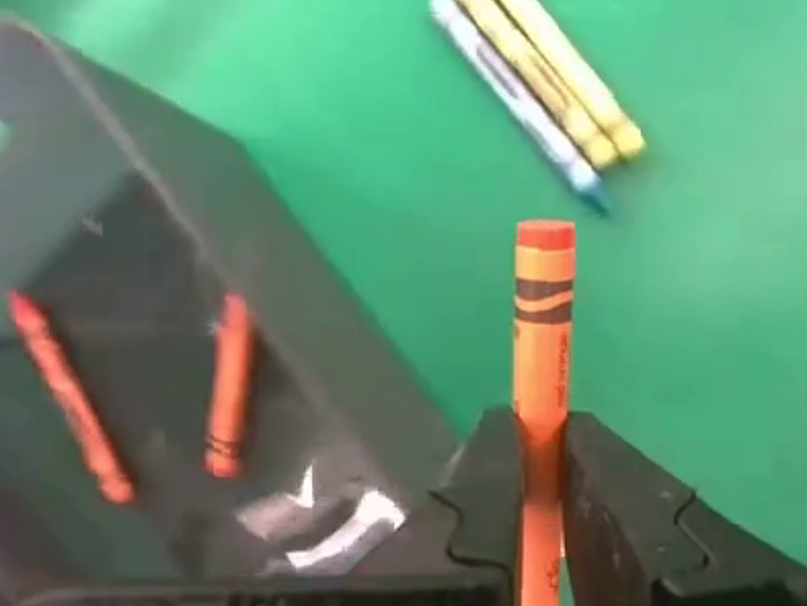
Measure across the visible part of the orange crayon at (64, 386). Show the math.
Actual size ~ 9.0 cm
Edge pixels: (16, 292), (123, 502)
Apparent size = sqrt((123 - 16)**2 + (502 - 292)**2) = 236 px
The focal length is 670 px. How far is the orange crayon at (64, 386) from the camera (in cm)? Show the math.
Depth = focal length * actual size / apparent size = 670 * 9.0 / 236 = 25.6 cm
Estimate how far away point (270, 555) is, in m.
0.251
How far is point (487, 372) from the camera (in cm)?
23.2
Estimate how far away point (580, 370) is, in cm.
22.5
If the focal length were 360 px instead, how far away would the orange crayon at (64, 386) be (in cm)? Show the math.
Depth = focal length * actual size / apparent size = 360 * 9.0 / 236 = 13.7 cm
